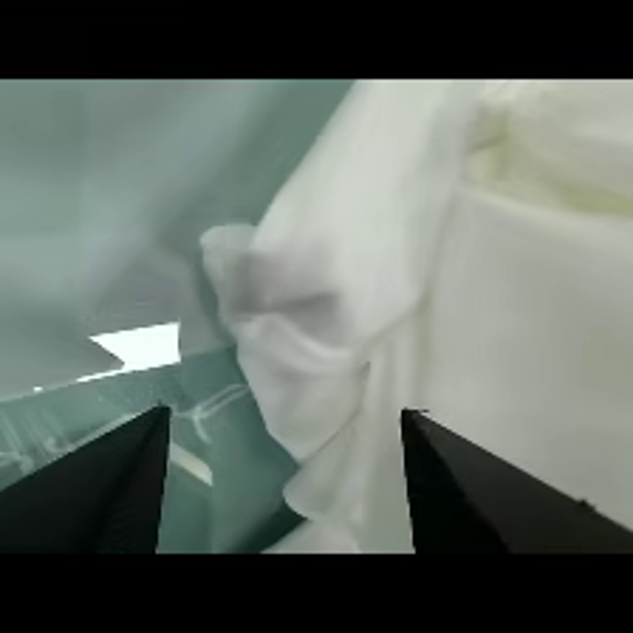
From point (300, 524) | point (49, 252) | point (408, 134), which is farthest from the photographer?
point (300, 524)

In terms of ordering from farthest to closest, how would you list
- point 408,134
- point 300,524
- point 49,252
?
point 300,524, point 408,134, point 49,252

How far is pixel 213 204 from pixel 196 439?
76 millimetres

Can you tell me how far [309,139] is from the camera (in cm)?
17.1

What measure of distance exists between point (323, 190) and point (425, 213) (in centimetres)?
5.1

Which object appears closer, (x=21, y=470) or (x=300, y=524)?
(x=21, y=470)

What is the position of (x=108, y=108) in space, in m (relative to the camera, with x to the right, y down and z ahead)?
(-0.037, -0.043, 0.134)

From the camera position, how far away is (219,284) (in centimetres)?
17.6

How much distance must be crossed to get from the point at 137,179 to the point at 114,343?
1.62 inches

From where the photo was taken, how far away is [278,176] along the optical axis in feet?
0.56

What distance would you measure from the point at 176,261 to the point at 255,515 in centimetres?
12.1

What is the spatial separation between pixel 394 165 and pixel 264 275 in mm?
51

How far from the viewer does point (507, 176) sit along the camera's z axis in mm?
244

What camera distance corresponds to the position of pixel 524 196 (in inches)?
10.10

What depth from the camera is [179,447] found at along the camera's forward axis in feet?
0.65

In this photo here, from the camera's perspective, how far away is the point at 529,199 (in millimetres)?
260

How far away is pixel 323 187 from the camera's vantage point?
0.18 m

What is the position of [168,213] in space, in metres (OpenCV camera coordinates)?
(-0.029, -0.026, 0.155)

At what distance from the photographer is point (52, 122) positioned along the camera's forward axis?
0.13 m

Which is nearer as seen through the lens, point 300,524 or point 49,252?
point 49,252

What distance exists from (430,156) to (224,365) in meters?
0.09

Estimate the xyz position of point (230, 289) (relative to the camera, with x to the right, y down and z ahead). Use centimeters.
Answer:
(-1.7, -1.0, 18.0)

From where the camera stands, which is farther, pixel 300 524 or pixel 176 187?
pixel 300 524
